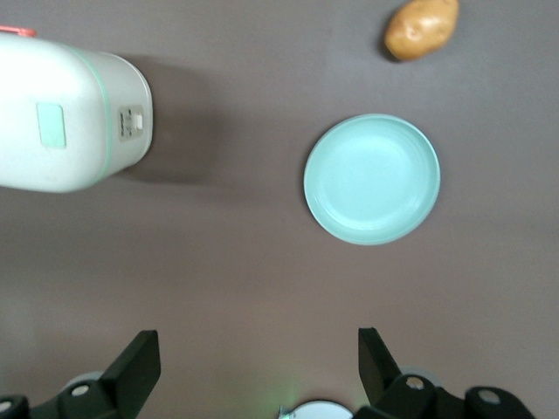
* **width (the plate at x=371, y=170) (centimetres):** 20
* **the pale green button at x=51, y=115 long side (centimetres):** 4
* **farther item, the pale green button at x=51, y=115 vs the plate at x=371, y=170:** plate
